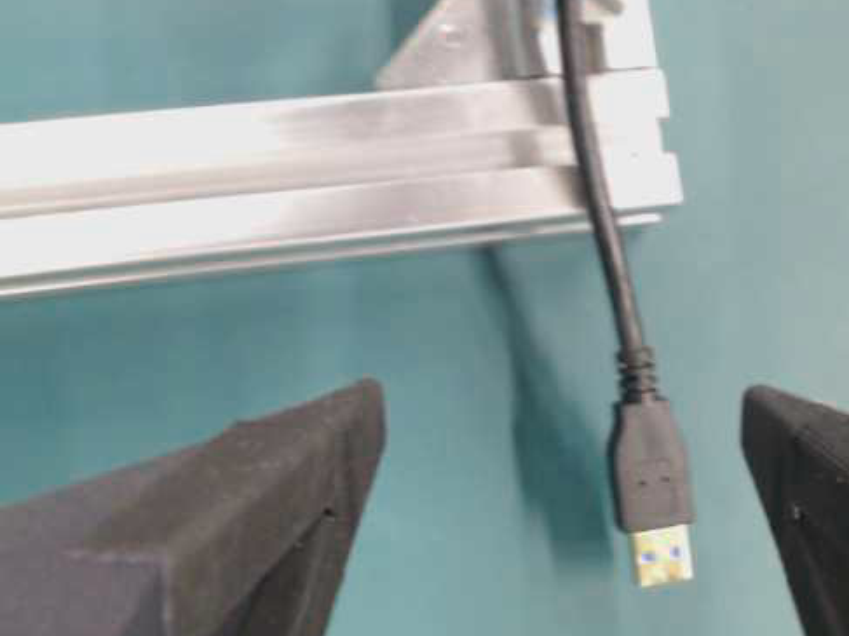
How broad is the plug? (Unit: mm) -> 16 mm
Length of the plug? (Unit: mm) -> 40 mm
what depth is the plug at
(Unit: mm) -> 237 mm
